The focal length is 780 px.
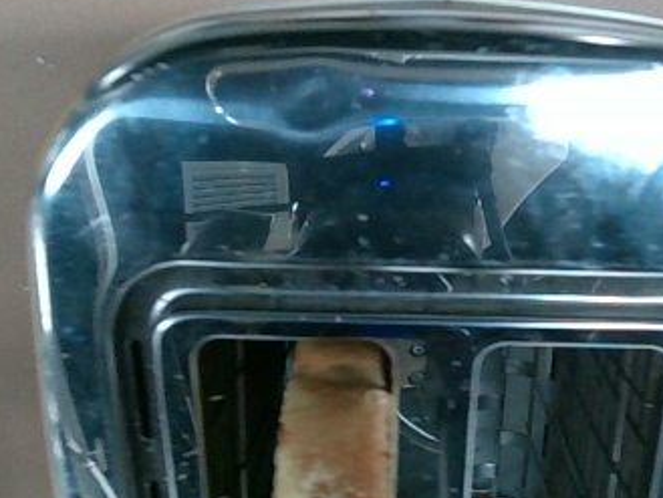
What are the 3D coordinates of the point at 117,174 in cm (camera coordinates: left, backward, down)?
(3.5, -13.7, -1.2)

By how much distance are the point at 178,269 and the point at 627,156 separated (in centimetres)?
7.9

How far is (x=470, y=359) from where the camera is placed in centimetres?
14.0

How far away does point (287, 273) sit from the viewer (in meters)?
0.14

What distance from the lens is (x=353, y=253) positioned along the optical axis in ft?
0.44

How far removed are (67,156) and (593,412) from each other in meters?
0.15

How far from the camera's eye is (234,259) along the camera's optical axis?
0.14 metres

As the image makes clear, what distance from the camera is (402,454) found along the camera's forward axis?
14.7 cm

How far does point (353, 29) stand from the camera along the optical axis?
0.13 meters

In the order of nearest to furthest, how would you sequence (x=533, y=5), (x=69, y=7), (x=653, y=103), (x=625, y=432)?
(x=653, y=103) < (x=625, y=432) < (x=533, y=5) < (x=69, y=7)

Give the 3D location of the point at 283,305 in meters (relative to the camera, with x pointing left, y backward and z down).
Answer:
(0.008, -0.140, 0.010)

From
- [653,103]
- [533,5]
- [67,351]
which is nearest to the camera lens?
[653,103]

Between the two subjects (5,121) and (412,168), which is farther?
(5,121)

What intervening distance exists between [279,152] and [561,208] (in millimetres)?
48

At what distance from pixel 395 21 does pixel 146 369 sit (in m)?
0.08

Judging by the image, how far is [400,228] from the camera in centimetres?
13.3

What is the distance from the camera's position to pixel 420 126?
0.13 meters

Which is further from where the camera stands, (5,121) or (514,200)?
(5,121)

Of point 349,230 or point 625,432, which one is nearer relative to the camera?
point 349,230

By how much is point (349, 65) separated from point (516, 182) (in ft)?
0.11

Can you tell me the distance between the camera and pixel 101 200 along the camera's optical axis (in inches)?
5.44

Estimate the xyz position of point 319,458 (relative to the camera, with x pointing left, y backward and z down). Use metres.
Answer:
(0.002, -0.126, 0.034)

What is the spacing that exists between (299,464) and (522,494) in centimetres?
21.6
